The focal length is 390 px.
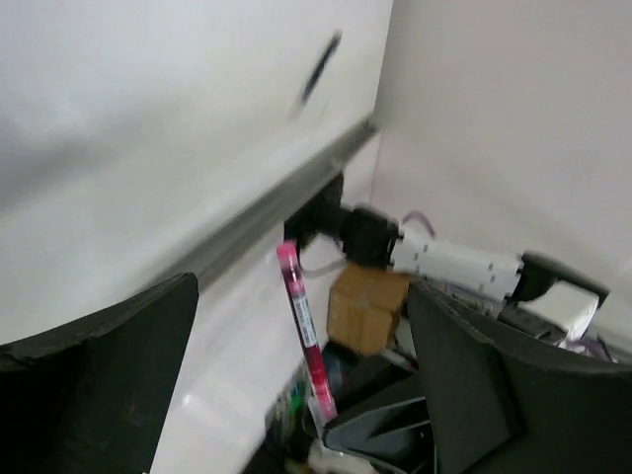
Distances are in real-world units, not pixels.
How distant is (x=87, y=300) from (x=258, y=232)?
25.1 centimetres

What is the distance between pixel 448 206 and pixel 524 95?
0.267 meters

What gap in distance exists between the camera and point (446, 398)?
4.08 inches

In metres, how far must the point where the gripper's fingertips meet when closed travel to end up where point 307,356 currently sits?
0.088

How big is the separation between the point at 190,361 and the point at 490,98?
66.8 cm

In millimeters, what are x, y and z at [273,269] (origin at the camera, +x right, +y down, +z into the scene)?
(-66, 44, 601)

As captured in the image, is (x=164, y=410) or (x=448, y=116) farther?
(x=448, y=116)

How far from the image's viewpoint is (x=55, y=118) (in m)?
0.235

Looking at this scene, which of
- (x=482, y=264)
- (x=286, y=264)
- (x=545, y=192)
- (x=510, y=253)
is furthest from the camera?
(x=510, y=253)

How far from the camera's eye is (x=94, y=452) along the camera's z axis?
0.276ft

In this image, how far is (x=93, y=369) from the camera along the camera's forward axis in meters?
0.083

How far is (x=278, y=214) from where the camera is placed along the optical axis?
56.3 centimetres

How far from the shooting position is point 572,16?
59.2 centimetres

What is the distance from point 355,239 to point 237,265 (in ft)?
0.647

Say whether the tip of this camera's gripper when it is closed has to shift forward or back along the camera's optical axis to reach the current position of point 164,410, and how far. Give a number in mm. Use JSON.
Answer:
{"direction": "back", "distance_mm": 28}

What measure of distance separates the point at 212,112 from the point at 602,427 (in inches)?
14.38

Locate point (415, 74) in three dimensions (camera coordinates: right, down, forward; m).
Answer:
(0.192, -0.322, 0.748)

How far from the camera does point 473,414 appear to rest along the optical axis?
0.282 feet

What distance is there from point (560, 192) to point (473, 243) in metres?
0.206

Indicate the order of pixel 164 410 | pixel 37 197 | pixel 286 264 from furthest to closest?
pixel 37 197 → pixel 286 264 → pixel 164 410

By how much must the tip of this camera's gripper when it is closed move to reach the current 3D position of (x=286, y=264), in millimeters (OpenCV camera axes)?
(-9, -4, 55)

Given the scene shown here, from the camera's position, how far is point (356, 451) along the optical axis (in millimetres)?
241

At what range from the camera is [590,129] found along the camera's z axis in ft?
2.146

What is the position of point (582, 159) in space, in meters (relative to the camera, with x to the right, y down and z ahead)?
(0.474, -0.144, 0.683)

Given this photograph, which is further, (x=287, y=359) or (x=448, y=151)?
(x=287, y=359)

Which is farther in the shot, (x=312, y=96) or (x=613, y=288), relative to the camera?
(x=613, y=288)

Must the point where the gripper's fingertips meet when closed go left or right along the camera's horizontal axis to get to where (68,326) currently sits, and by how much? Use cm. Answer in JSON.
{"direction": "left", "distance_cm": 5.3}
